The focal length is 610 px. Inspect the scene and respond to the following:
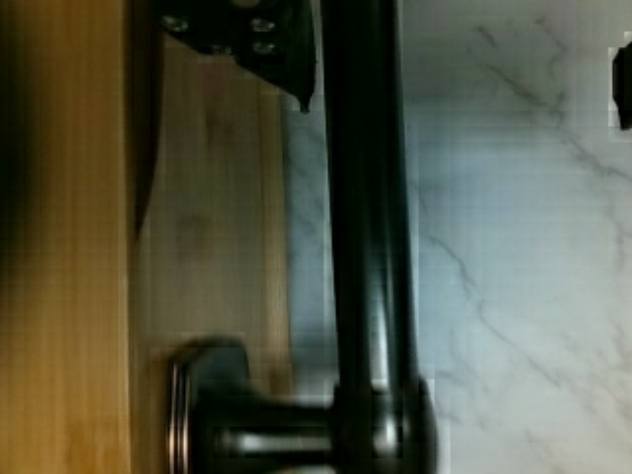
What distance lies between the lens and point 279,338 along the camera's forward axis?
0.777 ft

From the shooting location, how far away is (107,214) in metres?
0.132

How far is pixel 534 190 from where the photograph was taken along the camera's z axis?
236mm

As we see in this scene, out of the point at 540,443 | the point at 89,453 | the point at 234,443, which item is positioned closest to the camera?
the point at 89,453

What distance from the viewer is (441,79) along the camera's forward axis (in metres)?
0.246

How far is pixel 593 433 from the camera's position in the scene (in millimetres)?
226

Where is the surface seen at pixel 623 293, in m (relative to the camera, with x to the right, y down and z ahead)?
(0.116, 0.021, 0.227)

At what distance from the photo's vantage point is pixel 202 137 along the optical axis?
7.13 inches

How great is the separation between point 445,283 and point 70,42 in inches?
6.36

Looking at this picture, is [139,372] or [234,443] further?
[234,443]

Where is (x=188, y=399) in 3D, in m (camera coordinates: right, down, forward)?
(-0.031, 0.040, 0.151)

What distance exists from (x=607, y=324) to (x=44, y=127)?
0.659 ft

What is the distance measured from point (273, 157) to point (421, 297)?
82mm

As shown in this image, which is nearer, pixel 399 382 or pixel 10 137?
pixel 10 137

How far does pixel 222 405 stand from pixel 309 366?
95 millimetres

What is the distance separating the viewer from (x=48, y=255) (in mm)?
133

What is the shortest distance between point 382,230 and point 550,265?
4.09 inches

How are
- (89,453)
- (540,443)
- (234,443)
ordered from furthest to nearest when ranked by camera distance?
(540,443)
(234,443)
(89,453)

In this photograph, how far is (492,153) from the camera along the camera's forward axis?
0.788 feet

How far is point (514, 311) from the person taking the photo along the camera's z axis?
23.5 centimetres

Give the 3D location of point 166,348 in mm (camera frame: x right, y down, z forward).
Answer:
(-36, 27, 150)

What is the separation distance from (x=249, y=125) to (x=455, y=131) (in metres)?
0.083

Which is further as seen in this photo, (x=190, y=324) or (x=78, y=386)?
(x=190, y=324)
